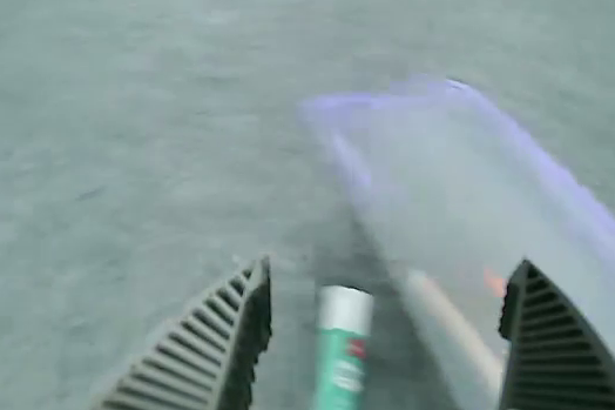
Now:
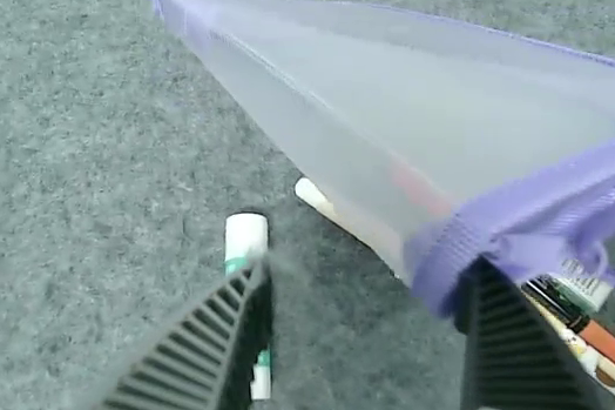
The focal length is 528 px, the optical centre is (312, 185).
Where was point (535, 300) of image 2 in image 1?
out of view
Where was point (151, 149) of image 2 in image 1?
[265, 209]
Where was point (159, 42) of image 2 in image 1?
[287, 115]
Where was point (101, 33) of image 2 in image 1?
[239, 98]
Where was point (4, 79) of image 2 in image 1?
[150, 122]
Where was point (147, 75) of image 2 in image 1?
[272, 142]
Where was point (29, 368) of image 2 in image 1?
hidden
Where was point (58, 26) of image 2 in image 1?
[203, 85]
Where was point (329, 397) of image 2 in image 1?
out of view
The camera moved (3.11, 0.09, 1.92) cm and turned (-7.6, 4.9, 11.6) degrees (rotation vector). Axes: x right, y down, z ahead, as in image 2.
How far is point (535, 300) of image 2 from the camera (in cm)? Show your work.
Match in image 1: out of view, so can't triangulate
Estimated depth ≈ 25.1 cm
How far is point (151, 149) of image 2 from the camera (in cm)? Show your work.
Match in image 1: (265, 209)
Lens distortion: small
Corrected for the turn = (265, 209) rotated by (7.6, -4.9, -11.6) degrees = (218, 153)
Parallax in x = 218 − 151 = 67 px
Pixels from centre = 218 − 312 = -94 px
Depth = (focal length × move right − pixels from centre × move ahead) / parallax = (528 × 3.11 − (-94) × 1.92) / 67 = (1642.08 − (-180.48)) / 67 = 1822.56 / 67 = 27.2 cm
